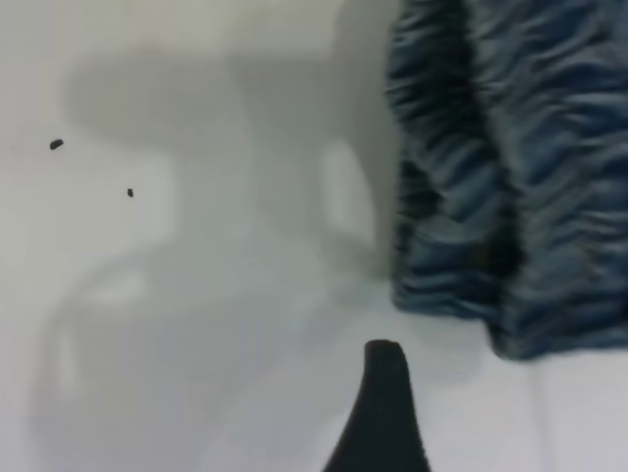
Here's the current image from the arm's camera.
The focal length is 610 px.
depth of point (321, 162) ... 293 mm
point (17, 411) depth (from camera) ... 280 mm
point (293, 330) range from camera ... 292 mm
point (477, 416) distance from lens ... 300 mm
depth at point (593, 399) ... 306 mm
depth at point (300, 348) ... 292 mm
